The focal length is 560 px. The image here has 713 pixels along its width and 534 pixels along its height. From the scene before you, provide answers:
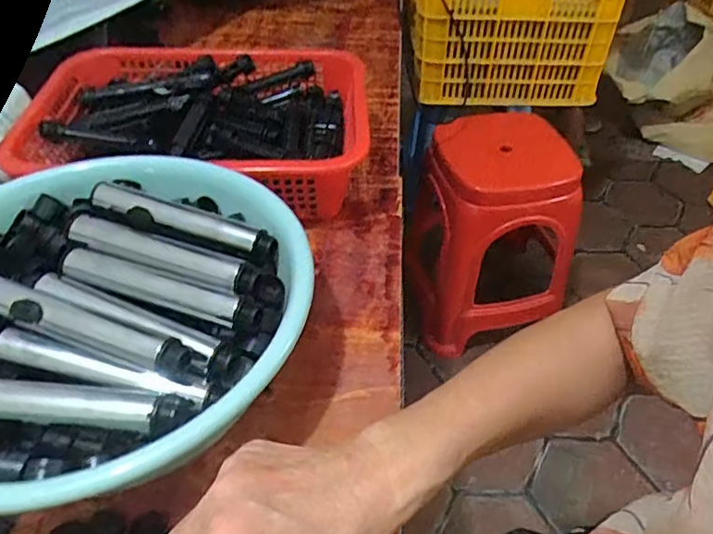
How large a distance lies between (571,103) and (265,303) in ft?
3.304

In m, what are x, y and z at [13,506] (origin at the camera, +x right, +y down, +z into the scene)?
(-0.176, 0.124, 0.304)

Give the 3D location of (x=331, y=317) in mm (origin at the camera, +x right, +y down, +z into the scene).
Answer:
(-21, 45, 501)

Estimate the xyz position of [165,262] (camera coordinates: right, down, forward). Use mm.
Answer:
(-140, -3, 426)

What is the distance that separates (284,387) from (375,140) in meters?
0.362

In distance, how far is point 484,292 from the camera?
116.5cm

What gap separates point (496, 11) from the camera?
1.021m

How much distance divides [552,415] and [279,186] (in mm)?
331

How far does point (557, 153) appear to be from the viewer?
1078 mm

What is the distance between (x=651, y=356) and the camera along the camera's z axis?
0.303 metres

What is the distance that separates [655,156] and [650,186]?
16.6cm

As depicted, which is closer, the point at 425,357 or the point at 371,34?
the point at 371,34

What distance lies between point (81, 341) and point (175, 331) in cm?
5.6

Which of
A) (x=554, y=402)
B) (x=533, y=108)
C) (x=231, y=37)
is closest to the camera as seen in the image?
(x=554, y=402)

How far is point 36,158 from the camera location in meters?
0.571

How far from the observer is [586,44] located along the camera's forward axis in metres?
1.045

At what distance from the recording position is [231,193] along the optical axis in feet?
1.597

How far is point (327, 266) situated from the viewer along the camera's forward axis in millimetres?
544

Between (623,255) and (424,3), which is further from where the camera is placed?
(623,255)

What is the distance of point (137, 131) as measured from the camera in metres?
0.617

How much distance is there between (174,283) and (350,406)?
6.38 inches

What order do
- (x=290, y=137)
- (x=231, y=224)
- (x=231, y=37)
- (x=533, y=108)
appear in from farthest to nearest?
(x=533, y=108)
(x=231, y=37)
(x=290, y=137)
(x=231, y=224)

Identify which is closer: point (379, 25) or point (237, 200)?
point (237, 200)
